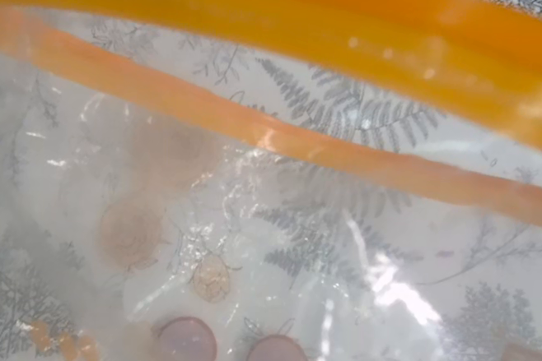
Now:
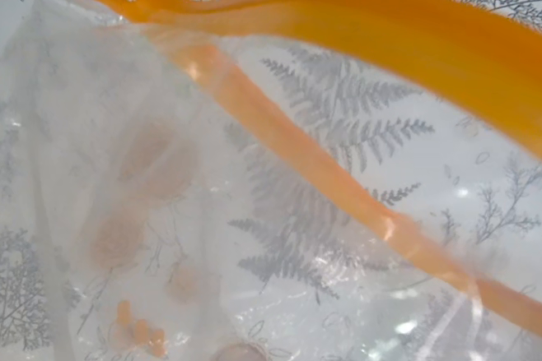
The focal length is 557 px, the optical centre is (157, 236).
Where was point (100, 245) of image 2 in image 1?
[117, 241]
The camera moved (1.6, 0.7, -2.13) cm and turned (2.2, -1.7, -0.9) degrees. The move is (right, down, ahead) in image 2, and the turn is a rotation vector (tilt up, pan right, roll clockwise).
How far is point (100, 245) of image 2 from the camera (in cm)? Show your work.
In image 1: (117, 241)
Lens distortion: small
Corrected for the turn = (117, 241) rotated by (-2.2, 1.7, 0.9) degrees = (133, 262)
Shift in x = 133 - 100 = 33 px
Pixels from centre = 133 - 157 = -24 px
Depth = (focal length * move right - pixels from centre * move ahead) / shift = (557 * 1.6 - (-24) * (-2.13)) / 33 = (891.2 - 51.12) / 33 = 840.08 / 33 = 25.5 cm
